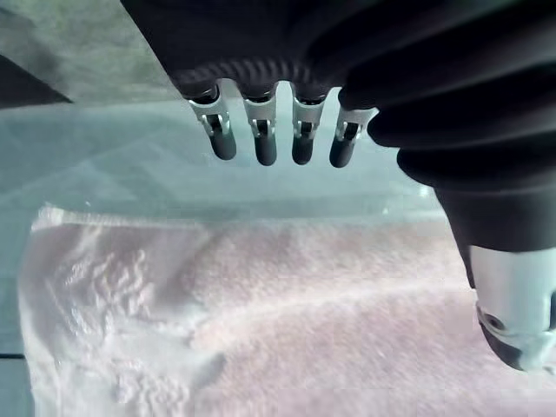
true distance pixel (455, 183) to pixel (499, 280):
37 millimeters
pixel (213, 23) observed depth:
64 millimeters
lens-to-pixel (455, 183) distance:
61 millimeters
pixel (446, 13) depth from viewpoint:
43 millimeters
pixel (322, 68) distance from viewpoint:
68 millimeters
pixel (170, 36) distance from viewpoint:
70 millimeters
pixel (487, 206) to pixel (322, 68) straight line:
53 millimeters
pixel (499, 280) depth (from camera):
76 millimeters
